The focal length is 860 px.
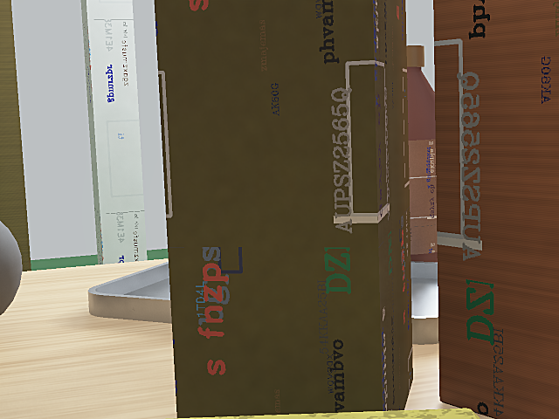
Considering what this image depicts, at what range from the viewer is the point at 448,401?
31.6cm

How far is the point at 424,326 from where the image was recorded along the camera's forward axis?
0.394 meters

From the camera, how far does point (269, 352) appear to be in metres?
0.257

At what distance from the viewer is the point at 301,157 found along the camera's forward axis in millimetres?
247

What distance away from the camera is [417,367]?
362mm

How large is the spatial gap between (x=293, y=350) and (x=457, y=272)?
0.080 meters

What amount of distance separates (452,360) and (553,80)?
0.350ft

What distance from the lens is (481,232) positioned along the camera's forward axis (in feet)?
0.971

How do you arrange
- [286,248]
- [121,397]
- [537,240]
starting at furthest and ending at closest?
[121,397] > [537,240] > [286,248]

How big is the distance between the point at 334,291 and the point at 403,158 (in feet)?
0.274

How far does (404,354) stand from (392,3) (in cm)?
12.4

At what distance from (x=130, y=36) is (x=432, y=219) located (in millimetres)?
1219

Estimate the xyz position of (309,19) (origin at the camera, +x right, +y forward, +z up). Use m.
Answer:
(0.008, 0.241, 0.053)

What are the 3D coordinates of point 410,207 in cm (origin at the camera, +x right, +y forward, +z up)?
(8.1, 53.5, 0.1)

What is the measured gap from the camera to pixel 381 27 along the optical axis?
0.834 ft

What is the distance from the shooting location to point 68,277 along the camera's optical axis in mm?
587

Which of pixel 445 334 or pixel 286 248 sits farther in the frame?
pixel 445 334

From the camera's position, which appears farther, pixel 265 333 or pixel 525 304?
pixel 525 304

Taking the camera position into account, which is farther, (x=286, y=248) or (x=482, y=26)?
(x=482, y=26)

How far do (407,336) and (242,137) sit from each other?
11.6cm

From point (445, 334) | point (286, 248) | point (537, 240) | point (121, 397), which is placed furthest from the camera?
point (121, 397)

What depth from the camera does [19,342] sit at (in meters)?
0.425

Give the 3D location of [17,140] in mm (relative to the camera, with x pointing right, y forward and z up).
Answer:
(-583, 1928, 153)
